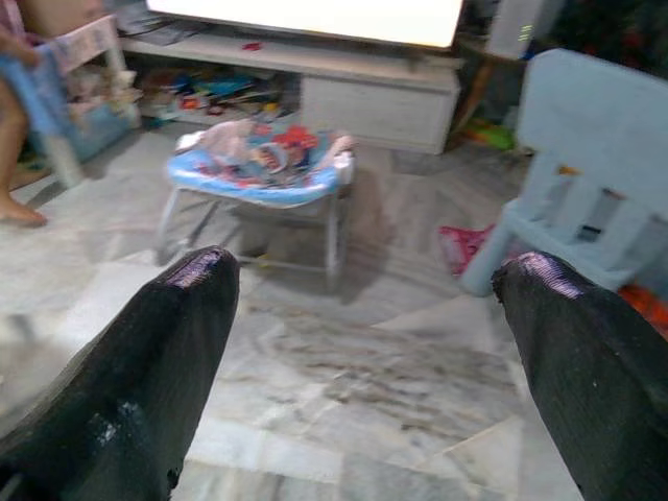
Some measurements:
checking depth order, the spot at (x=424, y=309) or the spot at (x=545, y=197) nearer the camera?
The nearer one is the spot at (x=545, y=197).
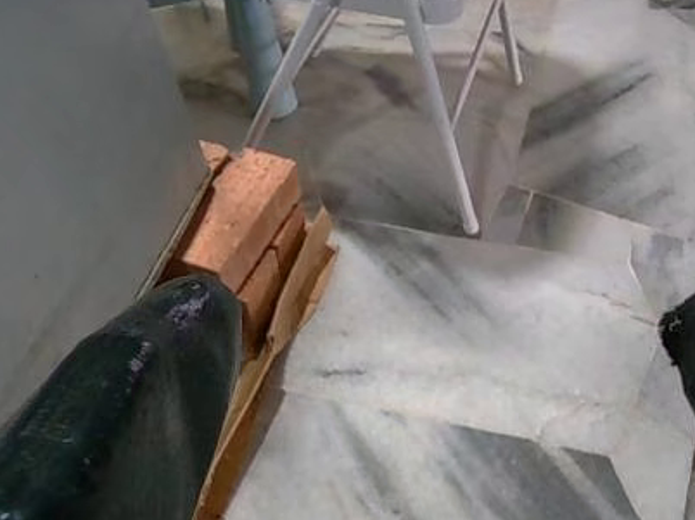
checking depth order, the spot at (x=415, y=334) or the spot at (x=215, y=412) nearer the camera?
The nearer one is the spot at (x=215, y=412).
